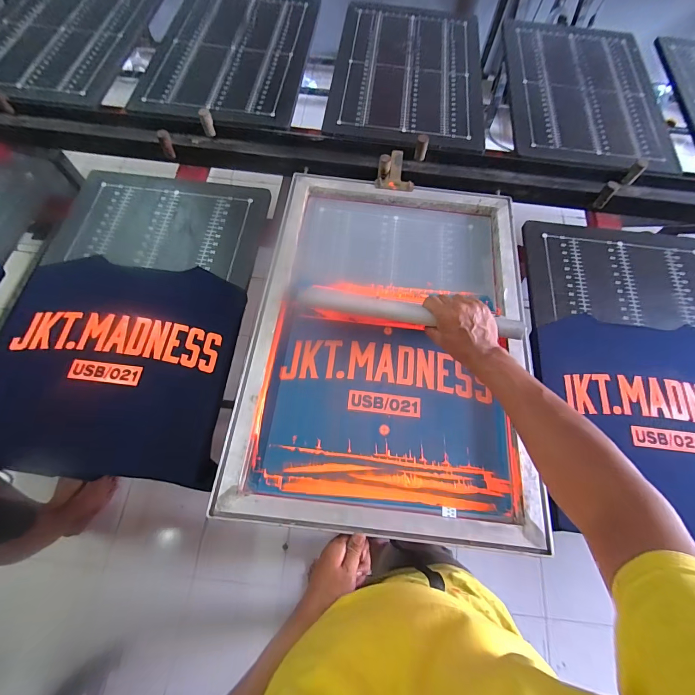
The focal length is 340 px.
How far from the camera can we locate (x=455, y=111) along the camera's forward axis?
0.844 m

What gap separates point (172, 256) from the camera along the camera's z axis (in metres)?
0.670

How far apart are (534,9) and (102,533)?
9.427 feet

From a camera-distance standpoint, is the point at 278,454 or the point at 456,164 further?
the point at 456,164

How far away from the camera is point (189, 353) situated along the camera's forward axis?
60.0 cm

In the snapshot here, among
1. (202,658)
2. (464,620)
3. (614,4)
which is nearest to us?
(464,620)

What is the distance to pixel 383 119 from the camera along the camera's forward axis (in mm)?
829

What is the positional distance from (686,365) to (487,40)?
2.077 m

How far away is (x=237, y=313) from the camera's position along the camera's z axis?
2.093ft

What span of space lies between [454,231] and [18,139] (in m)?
1.086

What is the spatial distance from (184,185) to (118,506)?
110.2cm

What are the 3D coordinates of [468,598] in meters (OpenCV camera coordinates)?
(0.152, 0.315, 0.433)

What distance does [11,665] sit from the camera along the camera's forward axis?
1.036 metres

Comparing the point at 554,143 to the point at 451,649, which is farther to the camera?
the point at 554,143

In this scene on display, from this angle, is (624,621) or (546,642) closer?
(624,621)

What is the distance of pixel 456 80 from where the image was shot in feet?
2.893

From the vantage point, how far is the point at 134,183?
73.8 cm

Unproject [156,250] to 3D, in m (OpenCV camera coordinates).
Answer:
(-0.374, -0.190, 0.675)

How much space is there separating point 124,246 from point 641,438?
998mm

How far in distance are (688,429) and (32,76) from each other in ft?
5.167

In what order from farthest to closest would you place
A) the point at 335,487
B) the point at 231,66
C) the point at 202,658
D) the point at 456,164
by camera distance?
the point at 202,658, the point at 231,66, the point at 456,164, the point at 335,487

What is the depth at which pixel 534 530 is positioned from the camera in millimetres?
469

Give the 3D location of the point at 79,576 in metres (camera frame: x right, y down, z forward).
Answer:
(-0.884, 0.754, 1.147)
